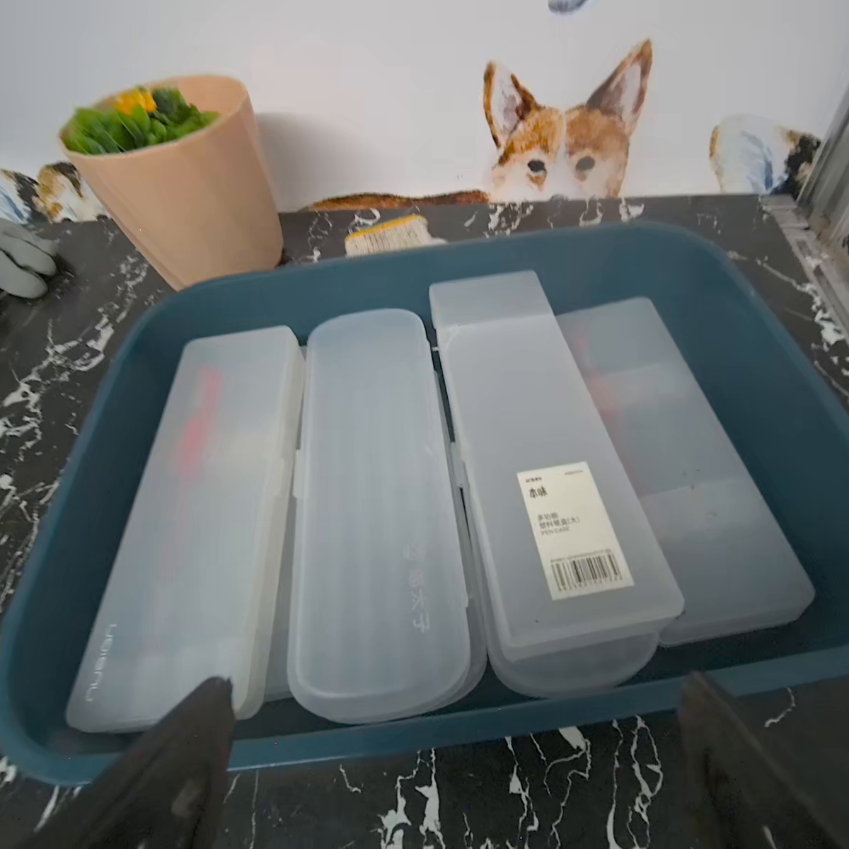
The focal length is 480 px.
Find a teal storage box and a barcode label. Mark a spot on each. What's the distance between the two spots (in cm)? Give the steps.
Teal storage box: pixel (838, 505), depth ≈ 20.0 cm
Barcode label: pixel (569, 520), depth ≈ 20.0 cm
Offset across the image ≈ 11.4 cm
Depth offset = 20.0 − 20.0 = 0.0 cm
Total distance = √(offset across the image² + depth offset²) = √(11.4² + 0.0²) = 11.4 cm
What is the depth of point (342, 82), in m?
0.447
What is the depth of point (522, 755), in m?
0.208
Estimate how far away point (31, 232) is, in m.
0.519
